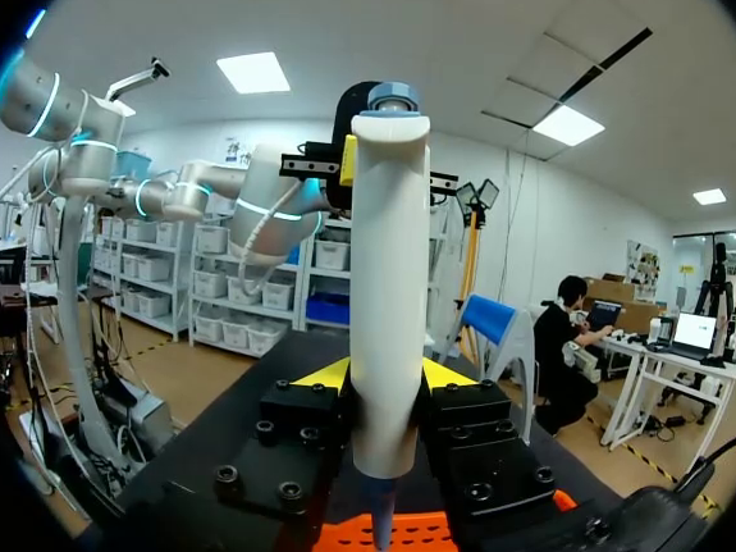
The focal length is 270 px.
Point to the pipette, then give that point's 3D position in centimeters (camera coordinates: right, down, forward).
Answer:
(388, 258), at (0.6, -0.5, 7.8)

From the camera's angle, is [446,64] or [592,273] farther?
[592,273]

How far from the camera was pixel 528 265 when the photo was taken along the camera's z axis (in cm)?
273.5

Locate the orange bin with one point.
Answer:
[343,546]

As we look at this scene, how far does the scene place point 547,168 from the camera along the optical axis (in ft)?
8.818

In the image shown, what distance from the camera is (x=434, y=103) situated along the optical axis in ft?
6.975

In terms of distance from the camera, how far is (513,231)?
8.932 ft

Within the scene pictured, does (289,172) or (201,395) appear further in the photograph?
(201,395)

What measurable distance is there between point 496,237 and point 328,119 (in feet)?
7.602

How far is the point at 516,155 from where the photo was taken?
2686 mm

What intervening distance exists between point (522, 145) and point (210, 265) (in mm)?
3854

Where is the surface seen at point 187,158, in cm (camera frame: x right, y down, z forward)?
(-240.2, -148.5, 271.2)

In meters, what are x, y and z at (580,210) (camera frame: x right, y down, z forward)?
(2.817, -0.839, 2.700)

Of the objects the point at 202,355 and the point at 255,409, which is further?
the point at 202,355

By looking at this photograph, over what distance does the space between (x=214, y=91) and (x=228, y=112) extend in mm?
455

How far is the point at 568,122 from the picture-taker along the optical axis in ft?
5.633

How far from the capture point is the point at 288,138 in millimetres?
2697

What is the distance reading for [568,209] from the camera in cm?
270.4

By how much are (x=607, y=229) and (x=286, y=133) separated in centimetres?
449.7
